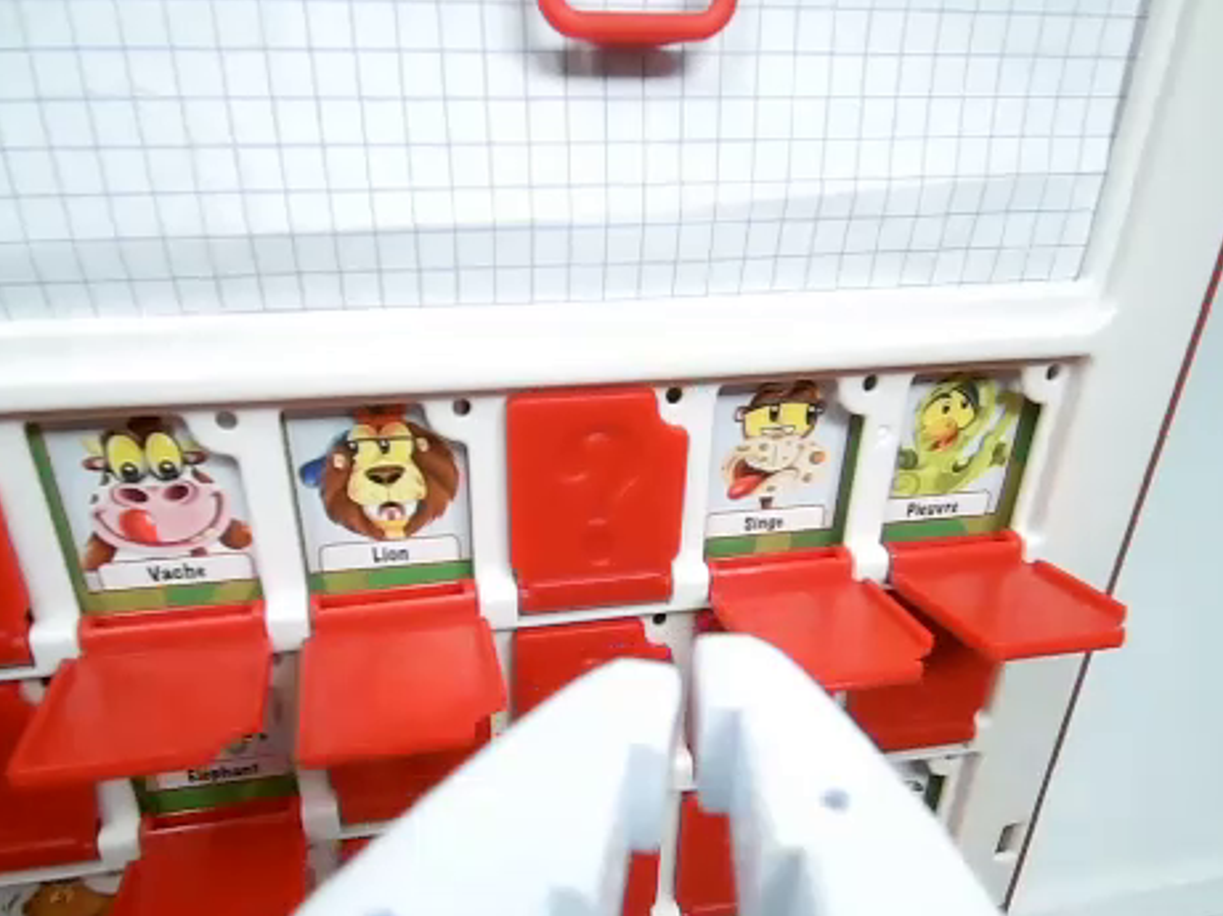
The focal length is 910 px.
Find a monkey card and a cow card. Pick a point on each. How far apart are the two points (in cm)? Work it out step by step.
Monkey card: at (783, 444), depth: about 15.0 cm
Cow card: at (147, 511), depth: about 13.3 cm
Gap in the image plane: about 9.6 cm
Depth gap = 15.0 - 13.3 = 1.7 cm
Total distance = sqrt(gap in the image plane^2 + depth gap^2) = sqrt(9.6^2 + 1.7^2) = 9.7 cm
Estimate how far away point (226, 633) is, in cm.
13.6
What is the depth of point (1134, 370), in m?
0.15
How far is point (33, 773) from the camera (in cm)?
10.7
